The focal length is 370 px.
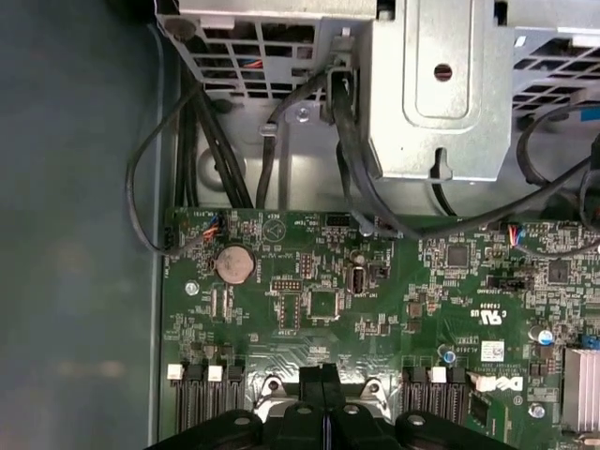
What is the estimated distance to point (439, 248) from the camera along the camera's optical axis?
20.6 cm

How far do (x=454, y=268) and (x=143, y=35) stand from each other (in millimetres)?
198

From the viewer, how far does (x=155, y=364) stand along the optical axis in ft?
0.66

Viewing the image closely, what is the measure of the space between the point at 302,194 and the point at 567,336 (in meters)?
0.17

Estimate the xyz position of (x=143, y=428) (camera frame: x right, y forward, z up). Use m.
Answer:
(-0.080, 0.190, -0.103)

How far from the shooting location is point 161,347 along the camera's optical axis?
0.20 meters

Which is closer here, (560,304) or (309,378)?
(309,378)

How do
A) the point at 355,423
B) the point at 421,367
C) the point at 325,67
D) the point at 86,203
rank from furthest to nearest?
the point at 421,367 > the point at 325,67 > the point at 86,203 > the point at 355,423

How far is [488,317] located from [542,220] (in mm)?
62

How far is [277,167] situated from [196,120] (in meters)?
0.06

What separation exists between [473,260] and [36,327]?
0.20 m

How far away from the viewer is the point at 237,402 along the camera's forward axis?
20.2 cm

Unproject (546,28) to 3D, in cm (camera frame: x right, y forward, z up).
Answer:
(8.5, 12.6, 6.9)

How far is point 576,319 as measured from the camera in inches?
8.18

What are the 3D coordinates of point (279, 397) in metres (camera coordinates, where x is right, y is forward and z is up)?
(-0.010, 0.201, -0.091)

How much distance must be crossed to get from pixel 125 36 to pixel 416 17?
0.12 metres

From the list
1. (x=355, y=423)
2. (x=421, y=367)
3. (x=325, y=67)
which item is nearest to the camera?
(x=355, y=423)

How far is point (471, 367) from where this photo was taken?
0.679 ft

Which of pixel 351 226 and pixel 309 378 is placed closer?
pixel 309 378

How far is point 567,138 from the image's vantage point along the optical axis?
222 millimetres

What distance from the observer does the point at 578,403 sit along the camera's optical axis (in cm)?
19.9

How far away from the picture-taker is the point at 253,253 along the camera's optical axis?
0.20 metres
